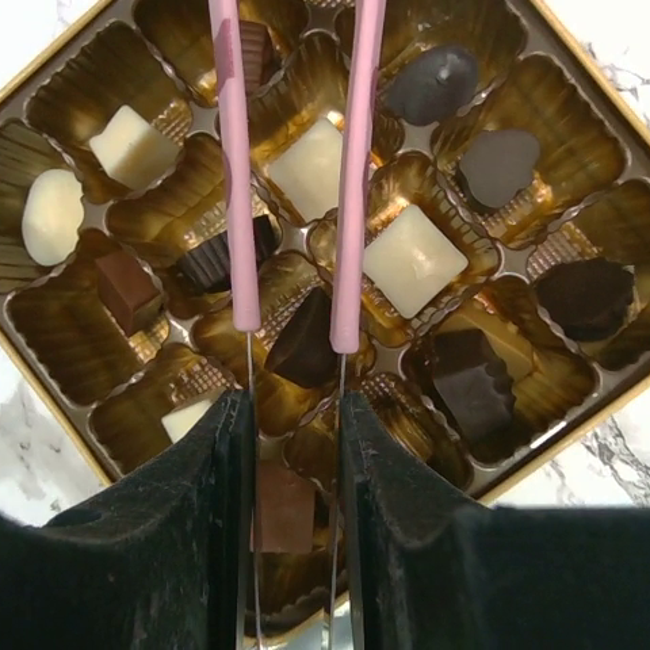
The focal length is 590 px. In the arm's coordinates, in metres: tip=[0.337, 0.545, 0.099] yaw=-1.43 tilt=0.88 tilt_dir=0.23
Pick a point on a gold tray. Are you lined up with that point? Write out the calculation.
Gold tray: pixel (612, 203)
Going straight down, the gripper lands at: (318, 387)
Error right in the picture ≈ 0.088 m
Error up in the picture ≈ 0.054 m
Picture right, in the arm's axes = (cos(yaw), sin(yaw)) = (cos(-1.43), sin(-1.43)) = (0.140, -0.990)
Picture up, in the arm's axes = (-sin(yaw), cos(yaw)) = (0.990, 0.140)
Move = error right × picture right + error up × picture up = 0.088 × (0.140, -0.990) + 0.054 × (0.990, 0.140) = (0.066, -0.080) m
Goal = tip + move = (0.337, 0.545) + (0.066, -0.080) = (0.403, 0.465) m
Length of the move = √(0.066² + (-0.080)²) = 0.104 m
Lined up (within 0.02 m)? 0.104 ≥ 0.02, so no
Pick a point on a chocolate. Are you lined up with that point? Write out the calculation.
Chocolate: pixel (584, 290)
Going straight down, the gripper lands at: (318, 387)
Error right in the picture ≈ 0.082 m
Error up in the picture ≈ 0.030 m
Picture right, in the arm's axes = (cos(yaw), sin(yaw)) = (cos(-1.43), sin(-1.43)) = (0.140, -0.990)
Picture up, in the arm's axes = (-sin(yaw), cos(yaw)) = (0.990, 0.140)
Move = error right × picture right + error up × picture up = 0.082 × (0.140, -0.990) + 0.030 × (0.990, 0.140) = (0.041, -0.077) m
Goal = tip + move = (0.337, 0.545) + (0.041, -0.077) = (0.378, 0.468) m
Length of the move = √(0.041² + (-0.077)²) = 0.087 m
Lined up (within 0.02 m)? 0.087 ≥ 0.02, so no
